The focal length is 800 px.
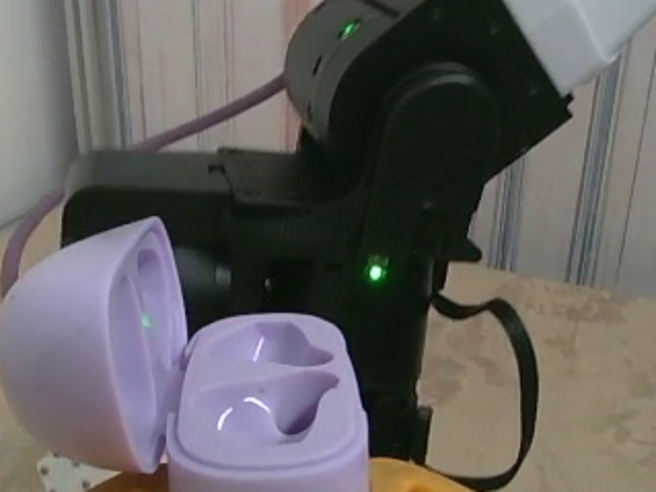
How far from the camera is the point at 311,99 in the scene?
0.241m

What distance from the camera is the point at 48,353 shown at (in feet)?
0.246

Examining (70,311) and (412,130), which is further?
(412,130)

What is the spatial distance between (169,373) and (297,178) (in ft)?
0.564

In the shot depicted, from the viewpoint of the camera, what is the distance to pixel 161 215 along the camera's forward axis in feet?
0.773

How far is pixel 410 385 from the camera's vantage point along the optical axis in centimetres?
26.8

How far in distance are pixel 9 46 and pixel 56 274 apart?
880 mm

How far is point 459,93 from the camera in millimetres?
213

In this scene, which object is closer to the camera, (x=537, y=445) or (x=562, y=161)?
(x=537, y=445)

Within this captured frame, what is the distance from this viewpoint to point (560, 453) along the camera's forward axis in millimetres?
514

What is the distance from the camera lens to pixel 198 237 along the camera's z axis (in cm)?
24.1

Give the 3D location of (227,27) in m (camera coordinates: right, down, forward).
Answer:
(-0.107, -0.230, 0.831)

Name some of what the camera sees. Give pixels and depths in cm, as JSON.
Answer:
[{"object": "upright purple charging case", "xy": [256, 484], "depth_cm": 7.2}]

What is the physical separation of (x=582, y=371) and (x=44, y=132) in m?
0.671

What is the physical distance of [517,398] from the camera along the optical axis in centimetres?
56.7

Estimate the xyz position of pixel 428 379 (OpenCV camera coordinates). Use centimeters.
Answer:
(7.0, 9.4, 58.1)

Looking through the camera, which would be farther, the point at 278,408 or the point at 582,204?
the point at 582,204

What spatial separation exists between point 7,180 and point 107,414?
908 millimetres
